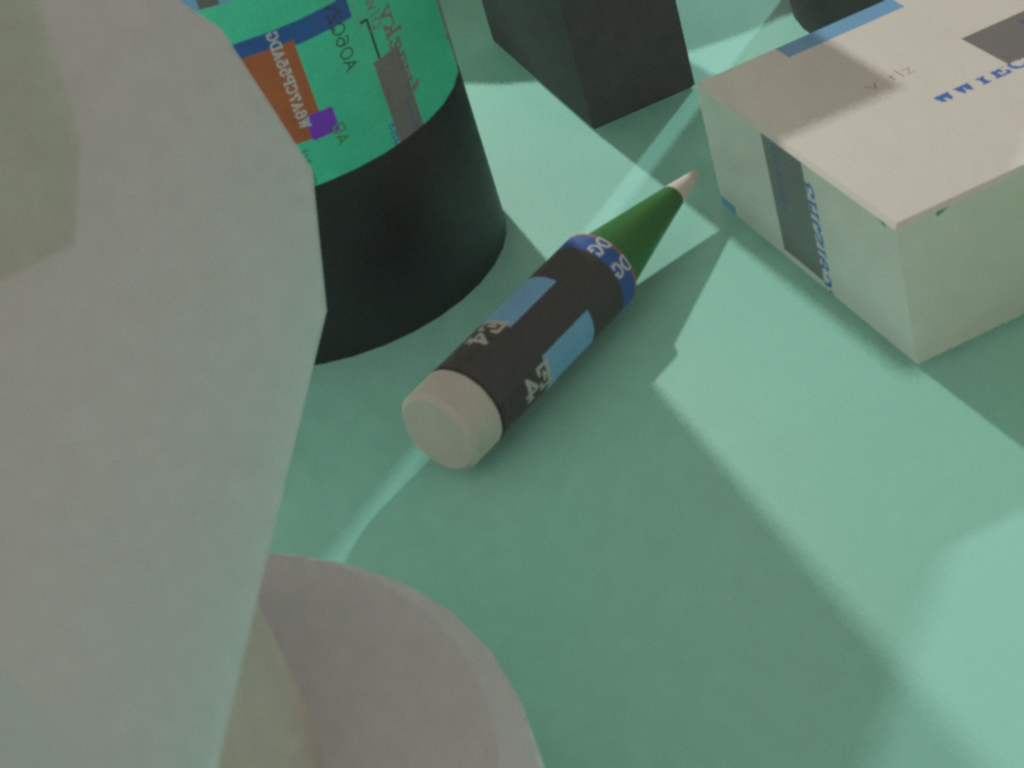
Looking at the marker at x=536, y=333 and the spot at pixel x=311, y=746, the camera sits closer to the spot at pixel x=311, y=746.
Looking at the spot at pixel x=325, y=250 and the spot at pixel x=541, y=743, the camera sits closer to the spot at pixel x=541, y=743.
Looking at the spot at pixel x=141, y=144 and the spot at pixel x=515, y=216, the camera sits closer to the spot at pixel x=141, y=144.
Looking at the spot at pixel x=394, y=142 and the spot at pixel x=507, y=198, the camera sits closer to the spot at pixel x=394, y=142.
